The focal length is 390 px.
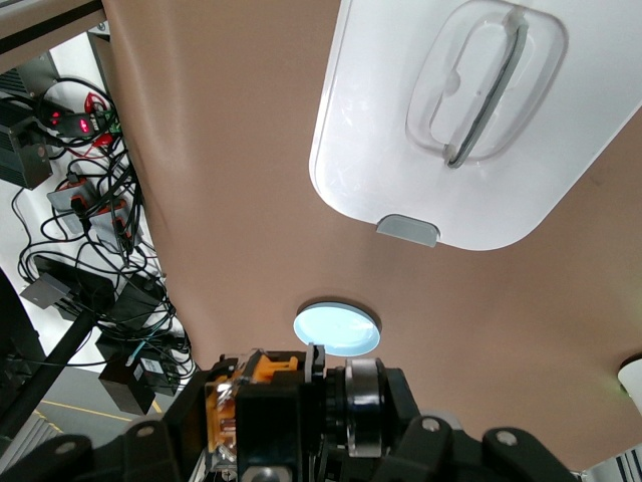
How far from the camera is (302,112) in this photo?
0.506 meters

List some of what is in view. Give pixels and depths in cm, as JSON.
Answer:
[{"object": "box lid", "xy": [401, 151], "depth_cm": 35.1}, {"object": "blue plate", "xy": [335, 326], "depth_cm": 82.2}]

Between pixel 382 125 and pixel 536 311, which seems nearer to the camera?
pixel 382 125

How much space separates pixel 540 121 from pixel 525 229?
0.115 m

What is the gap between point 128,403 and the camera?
1099 mm

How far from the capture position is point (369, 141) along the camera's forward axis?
0.349 m

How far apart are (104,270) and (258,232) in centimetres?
41.9

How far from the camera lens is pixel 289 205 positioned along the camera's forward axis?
0.621m

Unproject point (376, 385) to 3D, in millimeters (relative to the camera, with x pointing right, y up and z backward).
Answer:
(18, -49, -134)

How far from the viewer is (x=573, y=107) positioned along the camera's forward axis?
30.0 cm

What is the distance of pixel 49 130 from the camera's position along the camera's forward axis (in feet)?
1.972

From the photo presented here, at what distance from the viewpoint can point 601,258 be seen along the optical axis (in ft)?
1.931

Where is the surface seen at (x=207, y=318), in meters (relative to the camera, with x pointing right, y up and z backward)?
(-0.271, -0.178, -0.903)

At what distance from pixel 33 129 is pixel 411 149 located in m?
0.579

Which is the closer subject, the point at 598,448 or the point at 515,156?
the point at 515,156

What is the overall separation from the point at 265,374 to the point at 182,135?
502 millimetres

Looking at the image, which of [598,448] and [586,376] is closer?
[586,376]

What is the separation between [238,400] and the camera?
123mm
